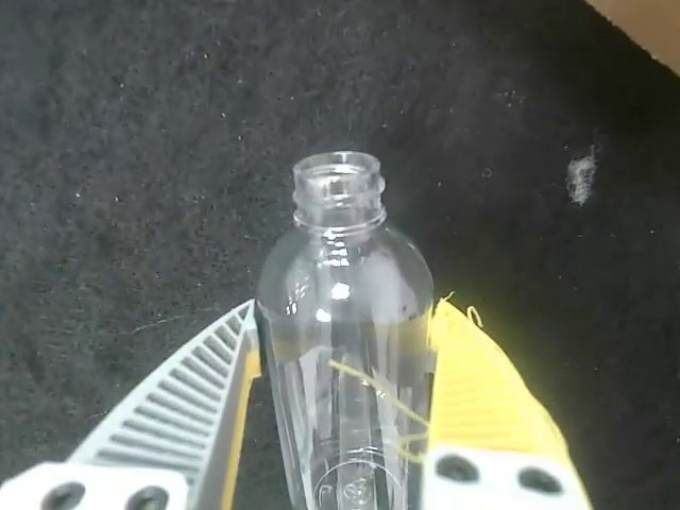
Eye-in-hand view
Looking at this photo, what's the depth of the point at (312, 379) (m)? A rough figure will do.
Around 0.12 m.
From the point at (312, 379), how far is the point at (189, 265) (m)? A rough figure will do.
Around 0.06 m.
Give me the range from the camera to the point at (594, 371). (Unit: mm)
Around 159 mm.
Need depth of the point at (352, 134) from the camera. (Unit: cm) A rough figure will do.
Around 14 cm.
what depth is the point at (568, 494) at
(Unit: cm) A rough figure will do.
Around 7 cm.
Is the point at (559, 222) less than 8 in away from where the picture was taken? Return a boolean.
True
